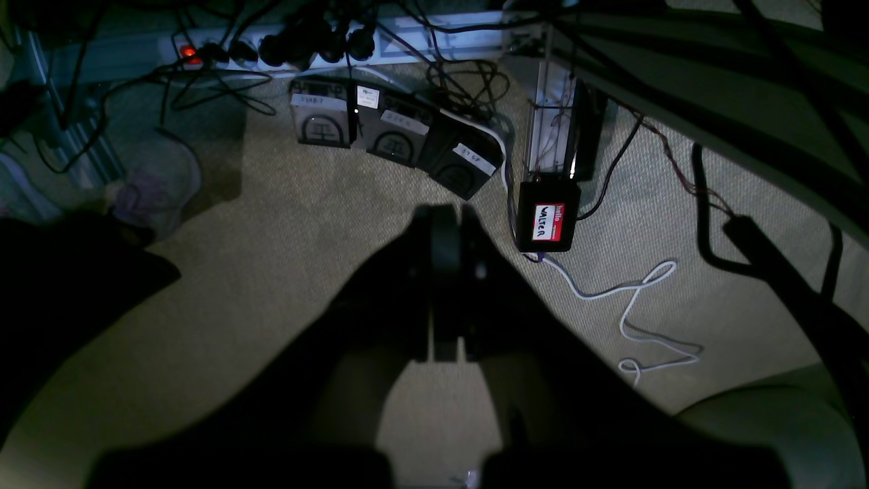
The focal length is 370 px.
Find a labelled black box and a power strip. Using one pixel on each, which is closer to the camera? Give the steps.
Labelled black box: at (548, 216), depth ~ 71.9 cm
Power strip: at (246, 64), depth ~ 58.2 cm
Compare the depths: 58.2 < 71.9
Closer: power strip
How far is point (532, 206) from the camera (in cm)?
71.3
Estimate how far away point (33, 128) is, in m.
0.663
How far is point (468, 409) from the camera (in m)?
1.060
